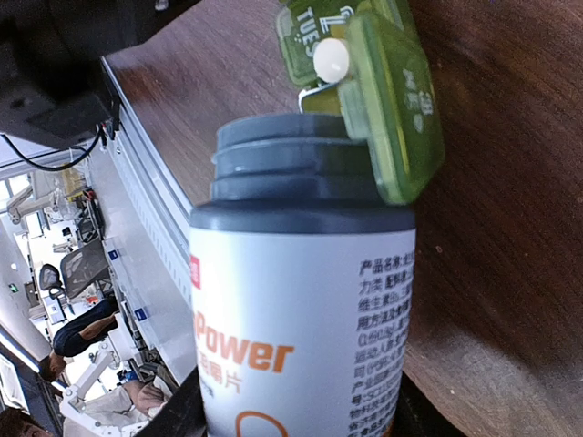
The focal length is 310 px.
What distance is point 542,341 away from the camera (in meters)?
0.075

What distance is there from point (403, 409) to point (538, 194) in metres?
0.072

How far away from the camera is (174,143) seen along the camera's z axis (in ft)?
0.748

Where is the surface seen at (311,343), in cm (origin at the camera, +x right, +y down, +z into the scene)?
(0.3, 2.1, 4.9)

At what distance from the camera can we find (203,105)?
18.1 centimetres

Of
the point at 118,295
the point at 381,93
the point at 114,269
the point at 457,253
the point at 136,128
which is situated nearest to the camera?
the point at 381,93

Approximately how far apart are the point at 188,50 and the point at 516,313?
0.227 metres

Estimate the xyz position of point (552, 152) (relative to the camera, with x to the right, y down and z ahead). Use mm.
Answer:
(70, -18, 63)

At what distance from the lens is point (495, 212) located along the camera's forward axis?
0.081 meters

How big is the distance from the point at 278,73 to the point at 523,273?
12.5 centimetres

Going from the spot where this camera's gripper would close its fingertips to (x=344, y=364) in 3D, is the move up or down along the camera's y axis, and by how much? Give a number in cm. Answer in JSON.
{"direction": "up", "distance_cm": 2.8}

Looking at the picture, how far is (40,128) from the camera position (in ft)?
0.147

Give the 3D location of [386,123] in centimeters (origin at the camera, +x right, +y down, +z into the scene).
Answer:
(1.3, -1.4, 4.3)

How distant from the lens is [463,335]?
98 mm

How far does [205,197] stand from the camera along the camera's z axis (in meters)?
0.211

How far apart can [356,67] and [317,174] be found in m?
0.019

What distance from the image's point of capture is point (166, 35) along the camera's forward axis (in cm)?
19.8

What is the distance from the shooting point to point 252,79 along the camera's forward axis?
14.2 centimetres

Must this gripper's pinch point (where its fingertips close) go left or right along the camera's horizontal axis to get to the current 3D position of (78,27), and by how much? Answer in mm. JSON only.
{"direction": "left", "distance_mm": 32}

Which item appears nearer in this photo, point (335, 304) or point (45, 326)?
point (335, 304)

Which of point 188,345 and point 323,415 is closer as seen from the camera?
point 323,415

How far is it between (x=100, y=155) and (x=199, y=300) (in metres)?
0.572

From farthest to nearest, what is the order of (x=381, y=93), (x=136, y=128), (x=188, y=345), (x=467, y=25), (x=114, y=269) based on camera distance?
(x=114, y=269) → (x=188, y=345) → (x=136, y=128) → (x=467, y=25) → (x=381, y=93)

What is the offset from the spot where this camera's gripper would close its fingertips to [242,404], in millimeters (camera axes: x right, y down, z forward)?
(-12, -18, -41)

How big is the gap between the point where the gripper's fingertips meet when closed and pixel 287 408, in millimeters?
47

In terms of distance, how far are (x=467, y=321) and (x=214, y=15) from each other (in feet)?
0.647
